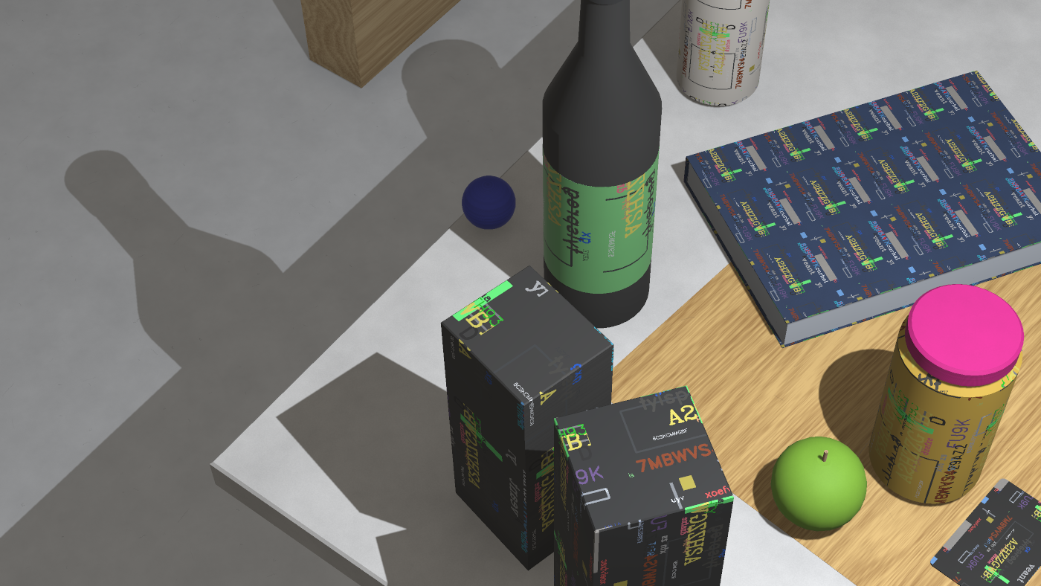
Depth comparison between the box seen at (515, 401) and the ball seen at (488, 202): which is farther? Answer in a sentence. The ball is more distant.
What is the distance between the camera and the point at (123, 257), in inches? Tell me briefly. Close to 84.7 inches.
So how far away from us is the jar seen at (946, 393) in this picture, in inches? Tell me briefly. 39.4 inches, roughly.
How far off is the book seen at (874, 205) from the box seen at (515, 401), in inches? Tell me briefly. Roughly 16.0 inches.
